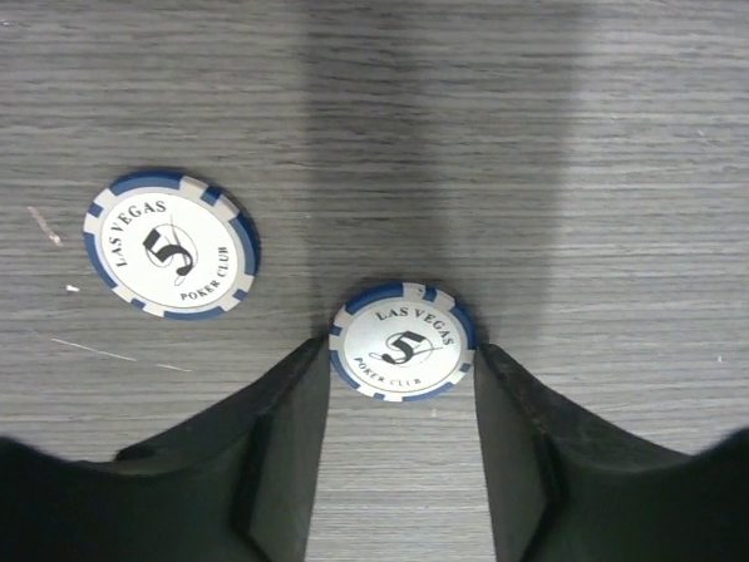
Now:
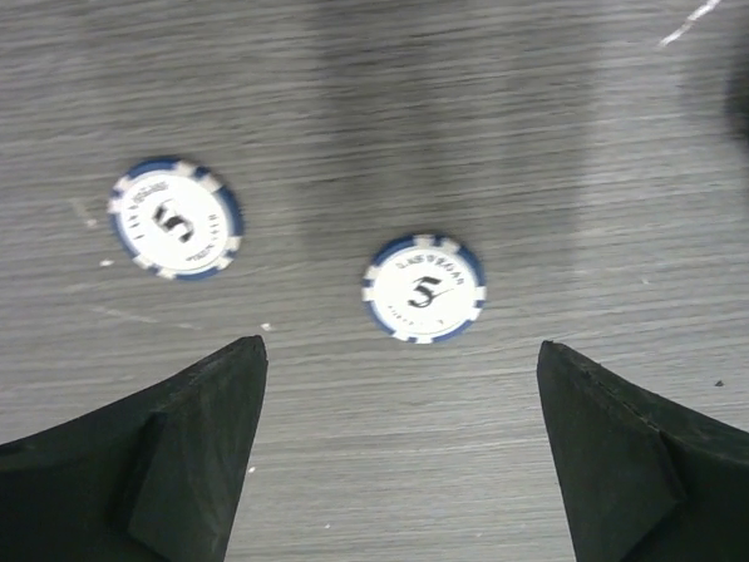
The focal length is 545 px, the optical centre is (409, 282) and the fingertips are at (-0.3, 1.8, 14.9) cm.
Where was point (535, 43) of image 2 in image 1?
[670, 83]
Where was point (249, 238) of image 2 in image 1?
[264, 277]
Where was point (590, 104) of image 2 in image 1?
[716, 164]
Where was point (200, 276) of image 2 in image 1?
[197, 316]
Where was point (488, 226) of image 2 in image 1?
[562, 287]
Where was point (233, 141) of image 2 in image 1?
[260, 158]
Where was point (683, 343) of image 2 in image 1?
[739, 421]
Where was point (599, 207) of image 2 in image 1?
[692, 279]
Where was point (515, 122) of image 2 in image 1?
[626, 174]
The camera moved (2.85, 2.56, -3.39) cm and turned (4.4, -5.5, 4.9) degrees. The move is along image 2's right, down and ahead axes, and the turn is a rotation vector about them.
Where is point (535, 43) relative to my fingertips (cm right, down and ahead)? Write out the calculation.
Match in image 1: (670, 83)
Lens distortion: small
With the camera's turn undone = (670, 83) rotated by (-4.4, 5.5, -4.9) degrees = (712, 96)
Parallax in x = 712 - 535 = 177 px
Pixels from centre = 712 - 409 = 303 px
Depth = (focal length * move right - pixels from centre * move ahead) / parallax = (545 * 2.85 - 303 * (-3.39)) / 177 = (1553.25 - (-1027.17)) / 177 = 2580.42 / 177 = 14.6 cm
Right of the camera = (x - centre x) * depth / focal length = (535 - 409) * 14.6 / 545 = 3.4 cm
Down from the camera = (y - centre y) * depth / focal length = (43 - 282) * 14.6 / 545 = -6.4 cm
Offset = (right, down, depth) - fingertips = (3.4, -6.4, 14.6) - (-0.3, 1.8, 14.9) = (3.7, -8.2, -0.3) cm
Between the fingers? no
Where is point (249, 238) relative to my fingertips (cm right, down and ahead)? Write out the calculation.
Match in image 1: (264, 277)
Lens distortion: small
With the camera's turn undone = (264, 277) rotated by (-4.4, 5.5, -4.9) degrees = (320, 329)
Parallax in y = 329 - 238 = 91 px
Pixels from centre = 329 - 282 = 47 px
Depth = (focal length * move down - pixels from centre * move ahead) / parallax = (545 * 2.56 - 47 * (-3.39)) / 91 = (1395.2 - (-159.33)) / 91 = 1554.53 / 91 = 17.1 cm
Right of the camera = (x - centre x) * depth / focal length = (249 - 409) * 17.1 / 545 = -5.0 cm
Down from the camera = (y - centre y) * depth / focal length = (238 - 282) * 17.1 / 545 = -1.4 cm
Offset = (right, down, depth) - fingertips = (-5.0, -1.4, 17.1) - (-0.3, 1.8, 14.9) = (-4.7, -3.2, 2.2) cm
Between the fingers? no
